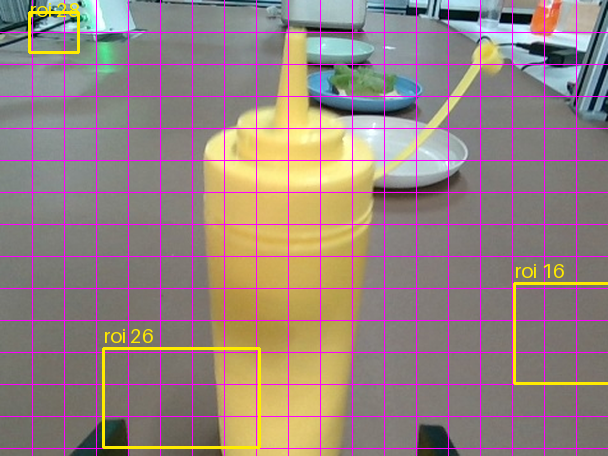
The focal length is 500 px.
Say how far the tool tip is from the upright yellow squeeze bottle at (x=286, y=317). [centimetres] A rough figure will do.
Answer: around 4 cm
